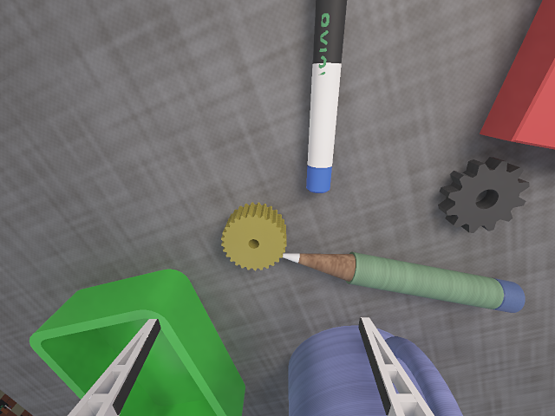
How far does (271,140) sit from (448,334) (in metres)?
0.17

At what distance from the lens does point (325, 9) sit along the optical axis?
0.10 meters

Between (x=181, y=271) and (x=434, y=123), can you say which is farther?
(x=181, y=271)

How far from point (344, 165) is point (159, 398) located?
0.730ft

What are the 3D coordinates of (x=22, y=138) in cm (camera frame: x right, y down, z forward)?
(-12.3, -3.4, 12.7)

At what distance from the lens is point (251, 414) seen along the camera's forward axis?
216mm

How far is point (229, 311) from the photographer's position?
17.0cm

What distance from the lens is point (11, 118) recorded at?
124 mm

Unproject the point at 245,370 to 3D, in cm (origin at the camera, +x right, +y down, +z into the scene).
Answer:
(-2.3, 11.9, 19.4)

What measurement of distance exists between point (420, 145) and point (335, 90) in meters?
0.05

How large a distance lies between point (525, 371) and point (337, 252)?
172 millimetres

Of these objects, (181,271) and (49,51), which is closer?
(49,51)

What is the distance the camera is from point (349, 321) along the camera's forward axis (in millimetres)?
172

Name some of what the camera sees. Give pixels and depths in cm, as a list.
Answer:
- tray (162, 364): 18.9 cm
- marker (417, 280): 13.7 cm
- gear (257, 229): 12.8 cm

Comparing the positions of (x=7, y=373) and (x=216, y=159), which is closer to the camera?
(x=216, y=159)

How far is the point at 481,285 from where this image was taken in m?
0.14

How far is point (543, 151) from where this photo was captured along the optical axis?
0.12 meters

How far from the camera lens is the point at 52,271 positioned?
6.32 inches
